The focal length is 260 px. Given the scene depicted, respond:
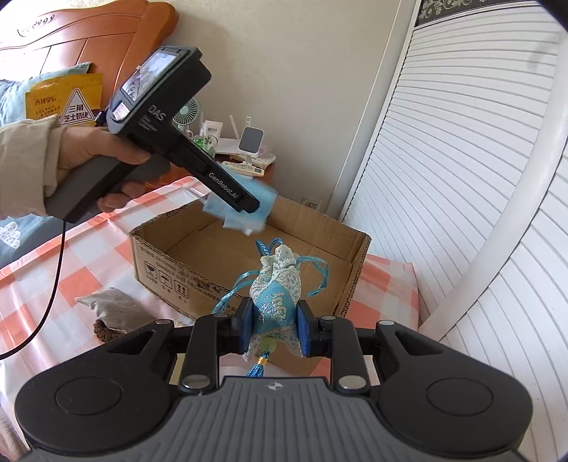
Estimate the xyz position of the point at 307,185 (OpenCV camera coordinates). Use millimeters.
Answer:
(140, -249, 1107)

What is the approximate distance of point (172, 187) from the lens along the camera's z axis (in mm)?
543

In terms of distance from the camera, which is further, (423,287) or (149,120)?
(423,287)

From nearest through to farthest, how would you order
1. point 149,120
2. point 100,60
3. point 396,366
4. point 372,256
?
point 396,366 < point 149,120 < point 372,256 < point 100,60

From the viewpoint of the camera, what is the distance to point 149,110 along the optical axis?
161mm

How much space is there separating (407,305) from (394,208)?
0.342 meters

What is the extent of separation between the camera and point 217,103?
0.922m

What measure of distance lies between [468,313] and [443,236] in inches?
7.54

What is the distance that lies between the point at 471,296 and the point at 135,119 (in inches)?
16.82

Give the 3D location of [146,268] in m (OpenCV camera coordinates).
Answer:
(-0.156, 0.030, 0.292)

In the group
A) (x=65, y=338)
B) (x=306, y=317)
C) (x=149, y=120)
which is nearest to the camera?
(x=306, y=317)

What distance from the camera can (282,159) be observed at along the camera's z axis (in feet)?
3.436

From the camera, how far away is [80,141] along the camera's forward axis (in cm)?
15.9

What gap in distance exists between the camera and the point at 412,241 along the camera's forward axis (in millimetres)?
544

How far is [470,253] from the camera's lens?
34.8cm

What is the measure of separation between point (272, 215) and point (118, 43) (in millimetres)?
909

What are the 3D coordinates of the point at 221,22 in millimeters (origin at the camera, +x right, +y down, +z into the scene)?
(-204, -836, 722)

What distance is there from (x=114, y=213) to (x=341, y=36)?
95.0cm

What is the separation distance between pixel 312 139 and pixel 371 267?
69.0 cm

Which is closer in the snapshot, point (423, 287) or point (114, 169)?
point (114, 169)

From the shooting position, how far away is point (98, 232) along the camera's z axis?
37.0cm

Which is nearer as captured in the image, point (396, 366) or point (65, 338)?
point (396, 366)

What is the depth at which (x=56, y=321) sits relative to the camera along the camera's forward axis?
231 mm
